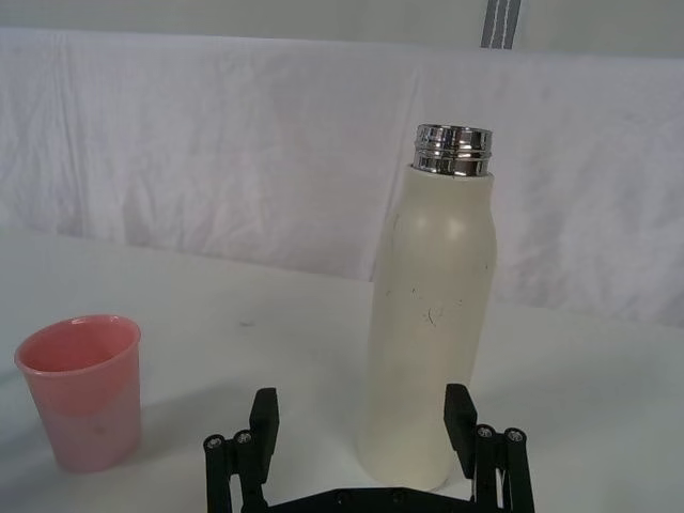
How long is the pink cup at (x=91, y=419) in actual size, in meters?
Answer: 0.099
